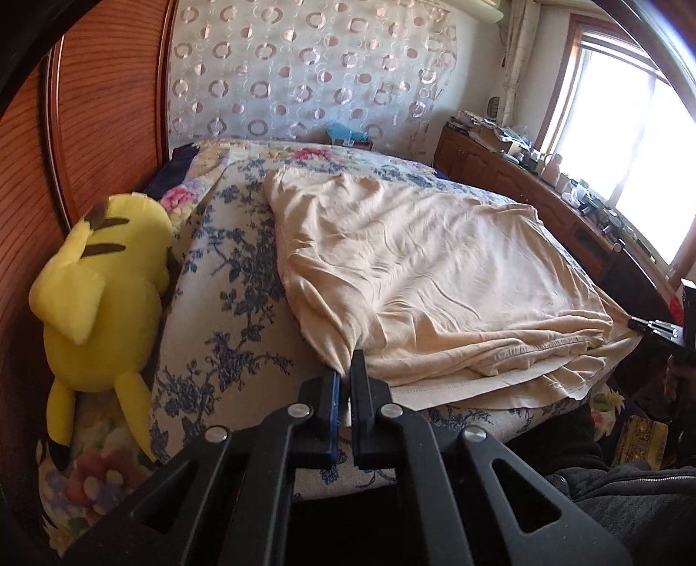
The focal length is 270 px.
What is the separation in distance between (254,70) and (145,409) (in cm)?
208.7

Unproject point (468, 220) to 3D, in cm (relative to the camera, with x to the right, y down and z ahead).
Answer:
(18.2, -10.1, 35.9)

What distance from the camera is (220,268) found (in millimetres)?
215

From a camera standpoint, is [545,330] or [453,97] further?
[453,97]

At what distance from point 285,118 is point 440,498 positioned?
7.179ft

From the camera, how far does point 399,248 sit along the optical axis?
25.6 cm

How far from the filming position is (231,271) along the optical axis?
21.5 cm

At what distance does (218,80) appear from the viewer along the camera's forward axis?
1328 mm

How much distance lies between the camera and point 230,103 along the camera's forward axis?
148.9cm

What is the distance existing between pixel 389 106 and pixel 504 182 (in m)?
1.08

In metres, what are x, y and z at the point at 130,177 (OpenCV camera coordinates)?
(-0.769, -0.395, 0.657)

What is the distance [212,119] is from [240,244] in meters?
2.01

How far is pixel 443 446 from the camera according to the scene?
65 mm

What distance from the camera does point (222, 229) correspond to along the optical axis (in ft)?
0.83

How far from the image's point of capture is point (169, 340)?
15.6 cm

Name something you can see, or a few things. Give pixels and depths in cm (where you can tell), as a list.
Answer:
- blue-flowered blanket [226,283]: 20.4 cm
- patterned curtain [305,65]: 142.5 cm
- wooden headboard [96,131]
- bright window [631,153]
- beige garment [435,270]: 24.6 cm
- yellow plush toy [105,283]

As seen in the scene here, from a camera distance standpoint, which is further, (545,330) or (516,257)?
(516,257)
